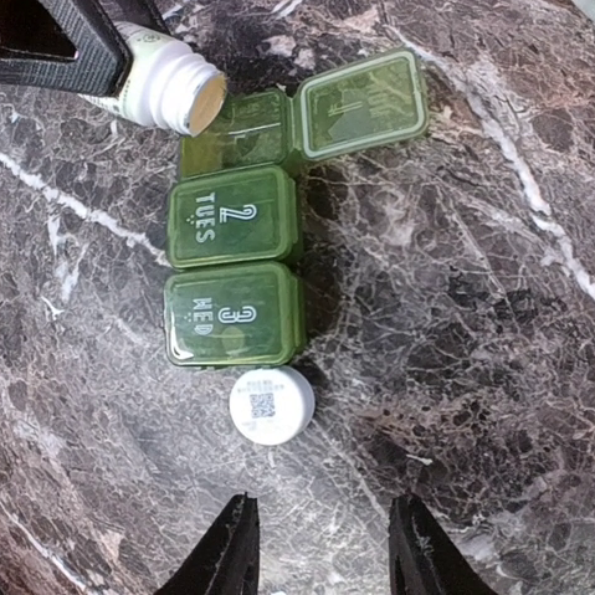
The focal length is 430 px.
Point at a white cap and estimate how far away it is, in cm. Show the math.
Position in the image: (272, 401)
Endpoints: (230, 406), (314, 406)
Size in pixels = 314 - 230 = 84 px
Actual size ≈ 2.7 cm
Distance from the camera = focal length * actual size / size in pixels = 430 * 2.7 / 84 = 13.8 cm
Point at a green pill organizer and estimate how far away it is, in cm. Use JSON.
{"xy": [368, 103], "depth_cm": 11.3}
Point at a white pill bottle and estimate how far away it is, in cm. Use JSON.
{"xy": [173, 91], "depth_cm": 10.5}
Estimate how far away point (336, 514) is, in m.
0.132
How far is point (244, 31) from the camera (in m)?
0.157
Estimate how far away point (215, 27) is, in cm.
16.1
